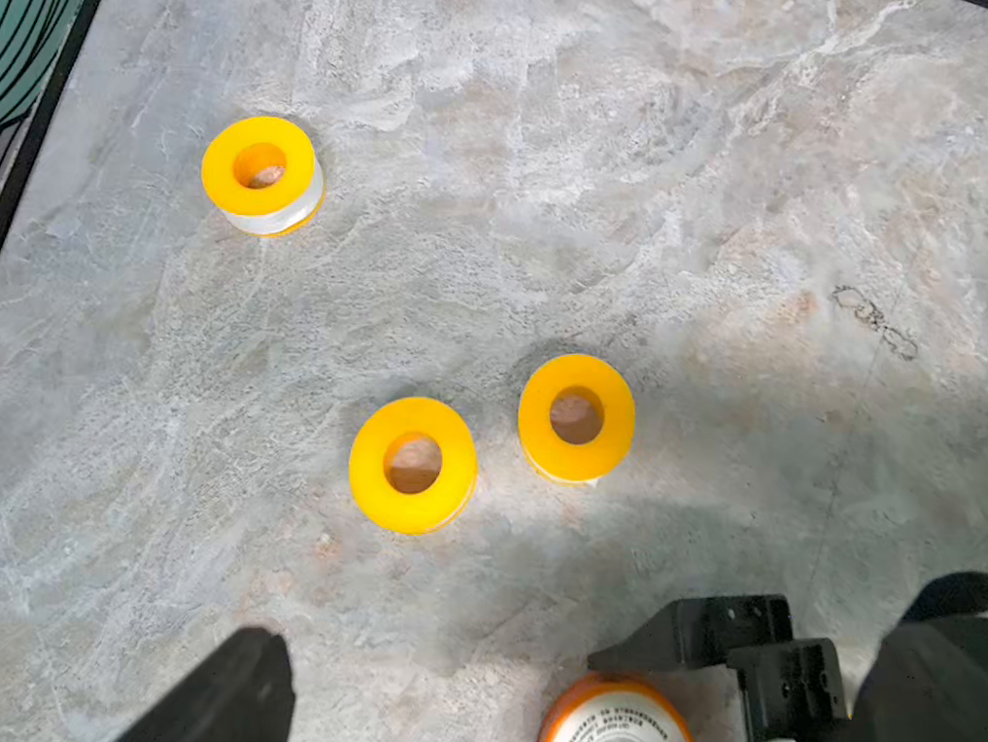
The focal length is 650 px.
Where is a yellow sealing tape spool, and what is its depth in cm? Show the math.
Location: (577, 378)
Edge pixels: (518, 419), (634, 419)
Apparent size = 634 - 518 = 116 px
Physical size: about 5.8 cm
Distance = focal length * physical size / apparent size = 650 * 5.8 / 116 = 32.5 cm
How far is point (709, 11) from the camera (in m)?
0.457
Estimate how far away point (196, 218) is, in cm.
37.7
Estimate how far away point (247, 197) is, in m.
0.356
